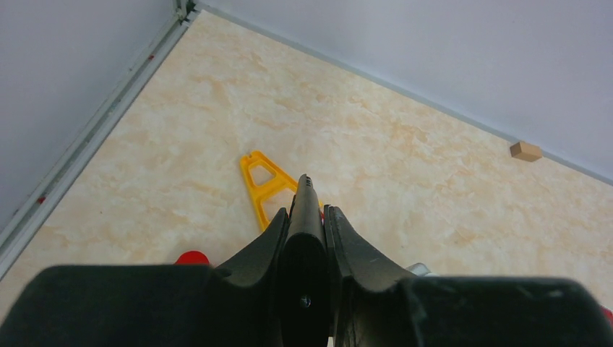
Q: What's the depth to the wooden block at [525, 150] in metres? Just the number.
A: 0.617
Q: distance from camera to the spot at [418, 327] in metres? Just the number.
A: 0.038
Q: How far are the wooden block at [525, 150] and the spot at [73, 41] from each other in metres? Just the number.
A: 0.773
Q: Kindly provide the distance between the spot at [314, 40] and the spot at [536, 304]. (Unit: metres) Just the number.
A: 0.632
